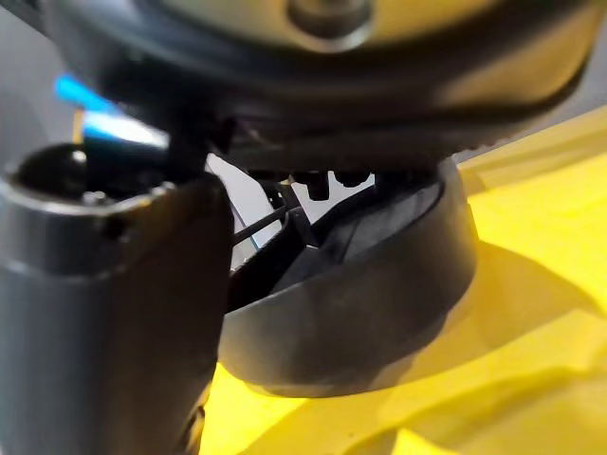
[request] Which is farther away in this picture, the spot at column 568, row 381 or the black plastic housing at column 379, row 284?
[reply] black plastic housing at column 379, row 284
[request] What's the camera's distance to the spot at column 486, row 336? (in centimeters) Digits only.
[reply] 10
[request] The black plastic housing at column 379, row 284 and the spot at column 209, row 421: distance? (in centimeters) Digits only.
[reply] 9
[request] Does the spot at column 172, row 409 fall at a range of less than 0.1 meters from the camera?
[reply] yes
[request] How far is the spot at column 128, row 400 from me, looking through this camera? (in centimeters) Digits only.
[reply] 5
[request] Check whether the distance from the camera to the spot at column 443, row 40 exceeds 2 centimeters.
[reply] yes
